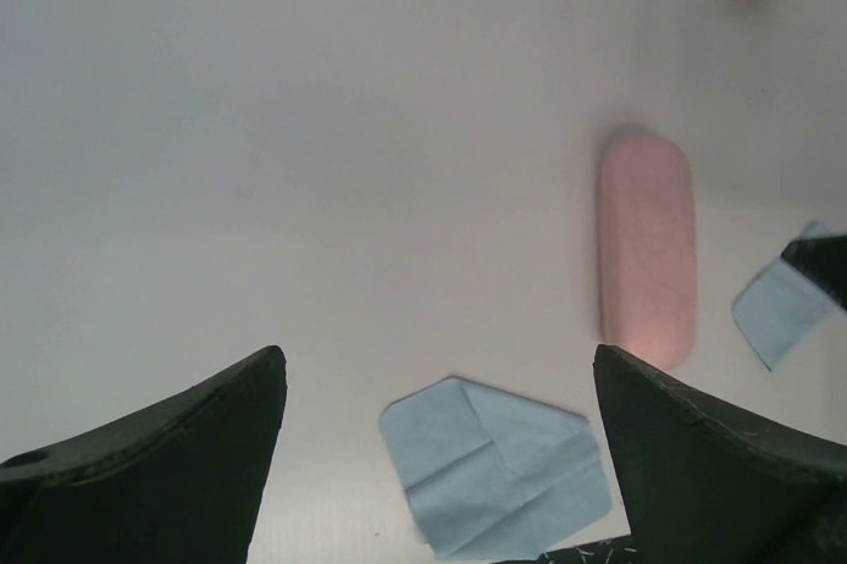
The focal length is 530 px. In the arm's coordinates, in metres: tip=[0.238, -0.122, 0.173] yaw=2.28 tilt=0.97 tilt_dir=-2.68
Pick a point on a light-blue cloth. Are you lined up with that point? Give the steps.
Light-blue cloth: at (494, 454)
Going straight down, the gripper lands at: (345, 338)
Gap right in the picture ≈ 0.096 m
Gap up in the picture ≈ -0.076 m
Picture right, in the arm's axes = (cos(yaw), sin(yaw)) = (cos(2.28), sin(2.28)) = (-0.651, 0.759)
Picture up, in the arm's axes = (-sin(yaw), cos(yaw)) = (-0.759, -0.651)
Move = gap right * picture right + gap up * picture up = 0.096 * (-0.651, 0.759) + (-0.076) * (-0.759, -0.651) = (-0.005, 0.122) m
Goal = tip + move = (0.238, -0.122) + (-0.005, 0.122) = (0.233, 0.000) m
Distance to move = sqrt((-0.005)^2 + 0.122^2) = 0.122 m
Lined up (within 0.02 m)? 0.122 >= 0.02, so no
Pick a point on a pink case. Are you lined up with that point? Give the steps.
Pink case: at (646, 192)
Going straight down, the gripper lands at: (345, 338)
Gap right in the picture ≈ 0.189 m
Gap up in the picture ≈ 0.093 m
Picture right, in the arm's axes = (cos(yaw), sin(yaw)) = (cos(2.28), sin(2.28)) = (-0.651, 0.759)
Picture up, in the arm's axes = (-sin(yaw), cos(yaw)) = (-0.759, -0.651)
Move = gap right * picture right + gap up * picture up = 0.189 * (-0.651, 0.759) + 0.093 * (-0.759, -0.651) = (-0.194, 0.083) m
Goal = tip + move = (0.238, -0.122) + (-0.194, 0.083) = (0.044, -0.039) m
Distance to move = sqrt((-0.194)^2 + 0.083^2) = 0.211 m
Lined up (within 0.02 m)? 0.211 >= 0.02, so no
